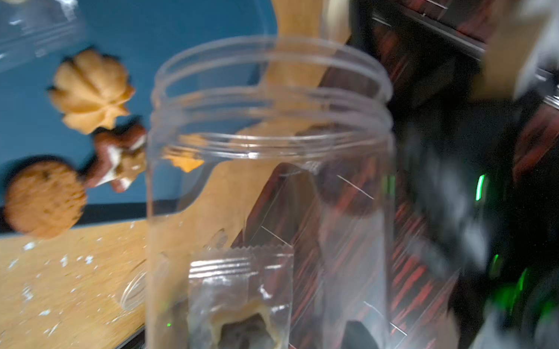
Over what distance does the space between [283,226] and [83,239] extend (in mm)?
207

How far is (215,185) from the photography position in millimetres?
88

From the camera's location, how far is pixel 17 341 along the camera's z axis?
18.3 centimetres

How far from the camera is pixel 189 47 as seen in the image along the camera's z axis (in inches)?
7.65

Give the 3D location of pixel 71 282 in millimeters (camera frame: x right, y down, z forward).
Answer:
(-188, 91, 206)

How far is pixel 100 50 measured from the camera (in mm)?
136

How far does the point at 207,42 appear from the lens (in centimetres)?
20.9

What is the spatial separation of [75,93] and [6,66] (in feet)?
0.094

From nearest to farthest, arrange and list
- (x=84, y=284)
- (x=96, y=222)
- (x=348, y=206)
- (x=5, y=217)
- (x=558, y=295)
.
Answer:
1. (x=348, y=206)
2. (x=5, y=217)
3. (x=558, y=295)
4. (x=96, y=222)
5. (x=84, y=284)

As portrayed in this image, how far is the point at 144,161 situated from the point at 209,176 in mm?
139

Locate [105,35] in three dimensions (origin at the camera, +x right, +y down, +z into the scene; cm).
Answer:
(-9.5, -7.0, 13.5)

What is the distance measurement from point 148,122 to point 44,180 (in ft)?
0.256

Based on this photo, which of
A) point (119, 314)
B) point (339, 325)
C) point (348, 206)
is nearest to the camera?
point (339, 325)

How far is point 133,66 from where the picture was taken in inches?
6.24

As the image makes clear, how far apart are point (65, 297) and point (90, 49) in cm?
20.9

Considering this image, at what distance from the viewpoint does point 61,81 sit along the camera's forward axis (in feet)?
0.405

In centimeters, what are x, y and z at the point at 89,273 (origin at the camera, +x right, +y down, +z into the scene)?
(-18.3, 8.9, 22.2)

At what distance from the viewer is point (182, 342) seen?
6.0cm

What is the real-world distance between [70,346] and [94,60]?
30.1 cm

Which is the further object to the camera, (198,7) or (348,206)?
(198,7)

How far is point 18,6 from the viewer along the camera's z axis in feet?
0.319
